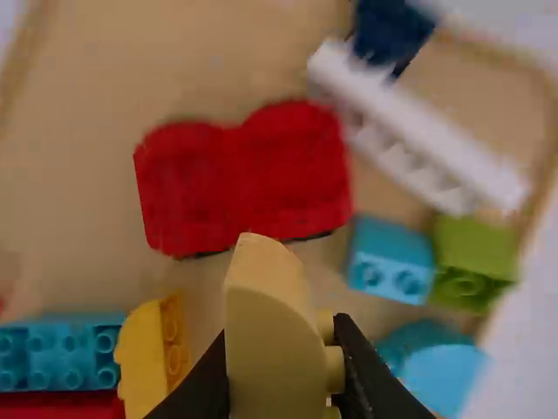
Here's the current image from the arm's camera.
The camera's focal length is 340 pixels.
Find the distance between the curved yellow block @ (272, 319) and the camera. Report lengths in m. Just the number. 0.066
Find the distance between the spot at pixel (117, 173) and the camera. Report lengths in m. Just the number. 0.180
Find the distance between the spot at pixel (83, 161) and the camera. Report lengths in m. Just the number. 0.180
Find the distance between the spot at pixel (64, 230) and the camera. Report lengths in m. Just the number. 0.183
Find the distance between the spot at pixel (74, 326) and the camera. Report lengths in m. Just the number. 0.161
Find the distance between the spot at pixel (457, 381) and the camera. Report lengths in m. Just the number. 0.139
